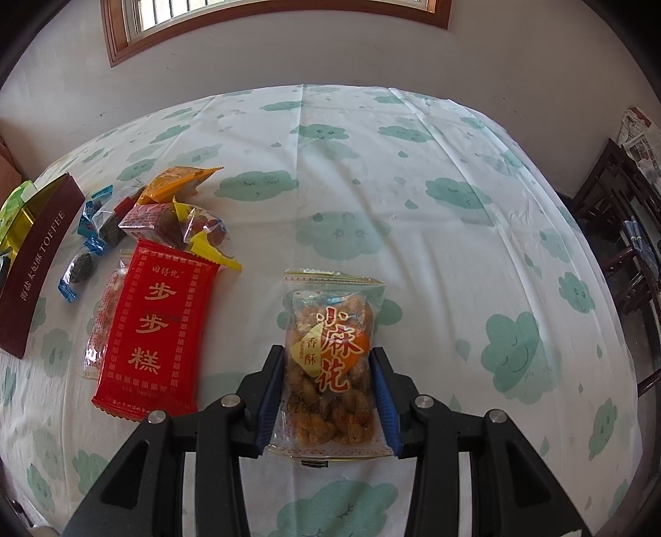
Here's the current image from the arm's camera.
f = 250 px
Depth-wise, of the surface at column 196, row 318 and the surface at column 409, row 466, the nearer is the surface at column 409, row 466.
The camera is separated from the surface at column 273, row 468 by 97 mm.
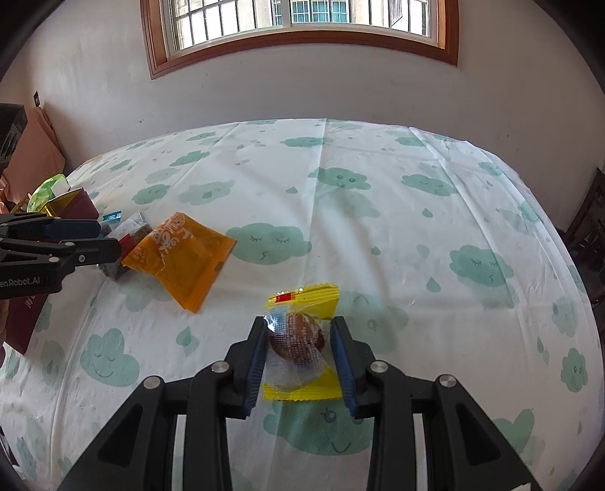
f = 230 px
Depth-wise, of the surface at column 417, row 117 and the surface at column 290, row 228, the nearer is the surface at column 290, row 228.
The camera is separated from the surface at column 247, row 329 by 131 mm.
